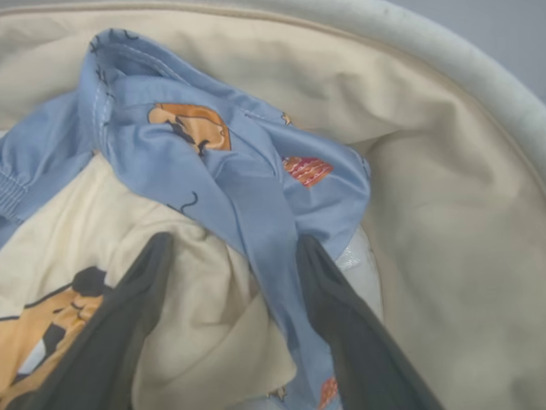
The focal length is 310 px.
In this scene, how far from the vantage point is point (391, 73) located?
0.410 ft

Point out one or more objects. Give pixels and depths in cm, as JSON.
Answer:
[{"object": "basket", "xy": [475, 240], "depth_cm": 13.5}]

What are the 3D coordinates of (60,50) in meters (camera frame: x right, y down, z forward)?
(-0.089, -0.065, 0.123)

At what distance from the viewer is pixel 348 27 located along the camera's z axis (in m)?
0.12

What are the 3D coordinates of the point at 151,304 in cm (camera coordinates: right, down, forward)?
(-3.2, 2.6, 8.0)

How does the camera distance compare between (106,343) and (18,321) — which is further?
(18,321)

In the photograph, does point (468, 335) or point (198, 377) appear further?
point (468, 335)

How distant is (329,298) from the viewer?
0.08 meters

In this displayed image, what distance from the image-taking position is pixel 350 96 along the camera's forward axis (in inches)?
5.51

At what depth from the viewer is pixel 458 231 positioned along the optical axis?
0.14 m

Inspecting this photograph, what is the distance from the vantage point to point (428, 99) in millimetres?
127

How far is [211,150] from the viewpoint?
0.414ft

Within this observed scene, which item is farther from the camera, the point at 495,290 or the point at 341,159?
the point at 341,159

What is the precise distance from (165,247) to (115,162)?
4.1 centimetres

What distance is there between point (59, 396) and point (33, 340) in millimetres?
60

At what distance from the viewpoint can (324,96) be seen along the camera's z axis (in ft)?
0.47

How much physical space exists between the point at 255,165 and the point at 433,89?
72 millimetres

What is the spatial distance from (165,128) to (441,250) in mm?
130
